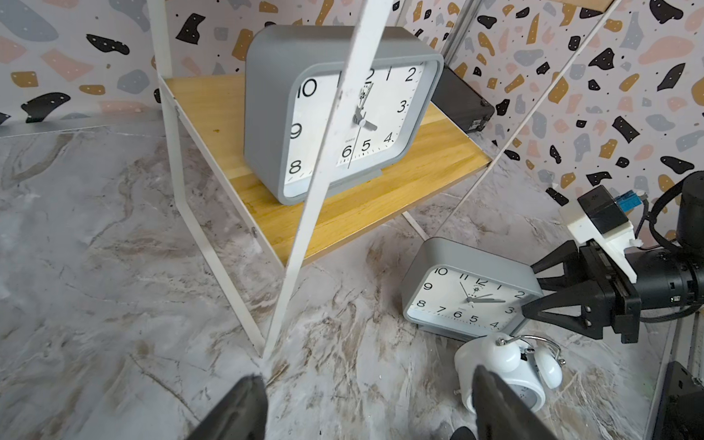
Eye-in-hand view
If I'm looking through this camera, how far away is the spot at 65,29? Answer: 37.0 cm
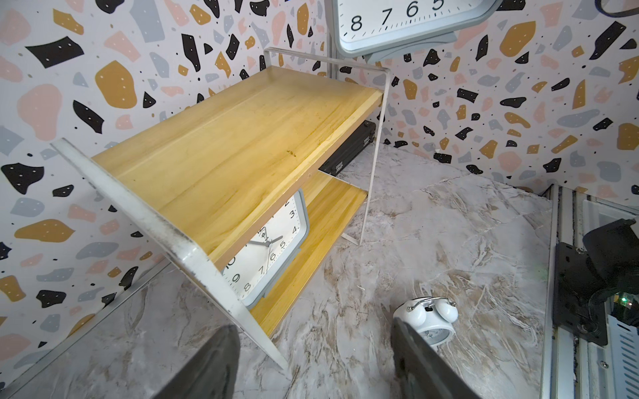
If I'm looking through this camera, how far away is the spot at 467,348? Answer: 39.3 cm
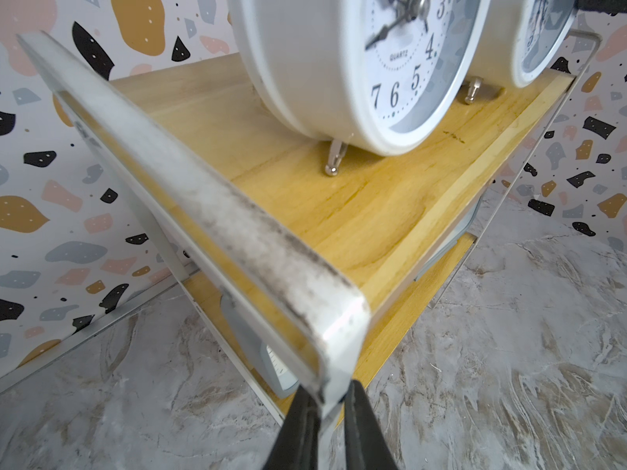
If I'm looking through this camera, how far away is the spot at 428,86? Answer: 10.8 cm
